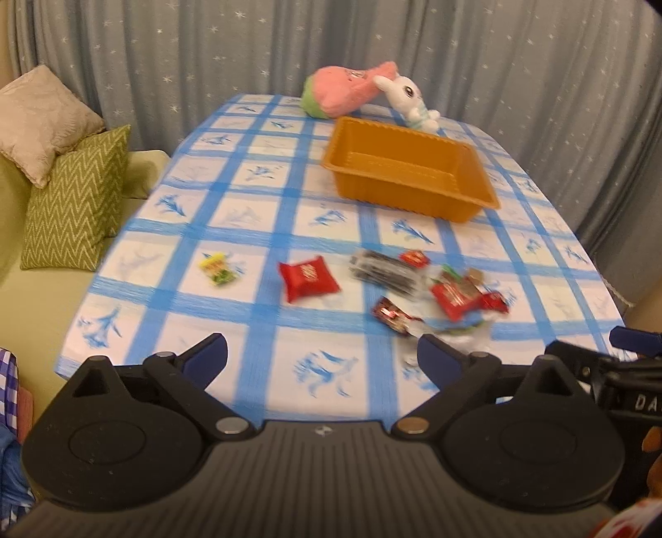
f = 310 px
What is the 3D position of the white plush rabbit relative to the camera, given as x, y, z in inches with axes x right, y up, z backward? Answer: (7.7, 14.6, -24.4)
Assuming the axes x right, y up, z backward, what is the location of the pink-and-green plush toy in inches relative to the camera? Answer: (1.5, 14.9, -24.5)
